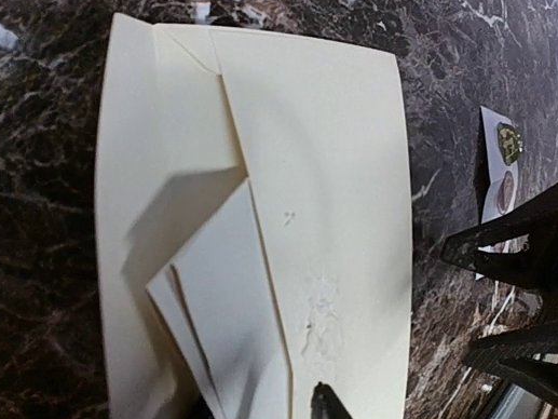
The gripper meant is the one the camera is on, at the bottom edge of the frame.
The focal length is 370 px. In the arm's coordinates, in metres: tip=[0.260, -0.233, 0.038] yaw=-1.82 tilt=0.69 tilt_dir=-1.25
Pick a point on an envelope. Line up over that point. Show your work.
Envelope: pixel (208, 107)
Where the gripper would land: (231, 374)
Gap right in the picture: about -0.004 m
Gap up in the picture: about 0.081 m
Picture right, in the arm's axes = (cos(yaw), sin(yaw)) = (cos(-1.82), sin(-1.82)) = (-0.247, -0.969)
Picture up, in the arm's axes = (-sin(yaw), cos(yaw)) = (0.969, -0.247)
Move = gap right * picture right + gap up * picture up = -0.004 * (-0.247, -0.969) + 0.081 * (0.969, -0.247) = (0.079, -0.016) m
New position = tip + move = (0.260, -0.233) + (0.079, -0.016) = (0.339, -0.249) m
Length of the move = sqrt(0.079^2 + (-0.016)^2) = 0.081 m
Lined up to begin with (within 0.02 m)? 0.081 >= 0.02, so no
